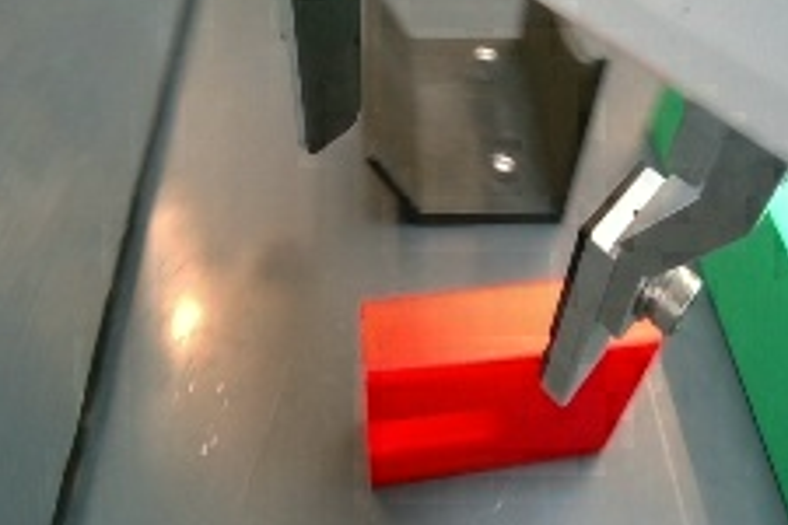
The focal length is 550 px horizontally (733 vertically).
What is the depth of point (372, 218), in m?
0.291
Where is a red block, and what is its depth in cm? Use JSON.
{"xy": [453, 379], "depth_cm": 18.2}
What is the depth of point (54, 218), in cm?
24.3
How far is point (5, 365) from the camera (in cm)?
20.9
